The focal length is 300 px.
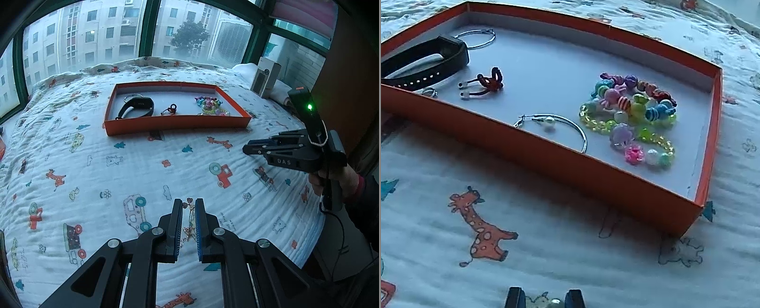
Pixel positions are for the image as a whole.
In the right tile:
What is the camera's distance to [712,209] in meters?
0.17

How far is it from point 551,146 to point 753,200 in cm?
14.4

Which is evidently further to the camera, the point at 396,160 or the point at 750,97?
the point at 750,97

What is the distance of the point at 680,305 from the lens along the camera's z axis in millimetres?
122

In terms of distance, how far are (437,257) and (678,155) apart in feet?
0.53

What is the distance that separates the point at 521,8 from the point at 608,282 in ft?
0.99

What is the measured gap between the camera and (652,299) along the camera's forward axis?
124 mm

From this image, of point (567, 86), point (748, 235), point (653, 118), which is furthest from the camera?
point (567, 86)

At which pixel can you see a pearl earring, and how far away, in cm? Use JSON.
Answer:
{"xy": [554, 306], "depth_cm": 11.7}

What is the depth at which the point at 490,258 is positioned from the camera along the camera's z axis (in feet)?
0.43

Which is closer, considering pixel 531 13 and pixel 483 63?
pixel 483 63

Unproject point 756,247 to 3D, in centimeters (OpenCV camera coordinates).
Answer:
(11.6, 5.0, 15.1)

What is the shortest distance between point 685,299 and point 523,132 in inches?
4.58

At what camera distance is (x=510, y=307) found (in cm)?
9.4

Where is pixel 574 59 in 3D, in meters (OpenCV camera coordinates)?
(0.005, -0.092, 0.278)

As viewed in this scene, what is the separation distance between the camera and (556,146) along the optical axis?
0.15 m

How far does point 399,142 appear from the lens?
0.18m

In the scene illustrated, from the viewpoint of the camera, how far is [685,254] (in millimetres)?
143
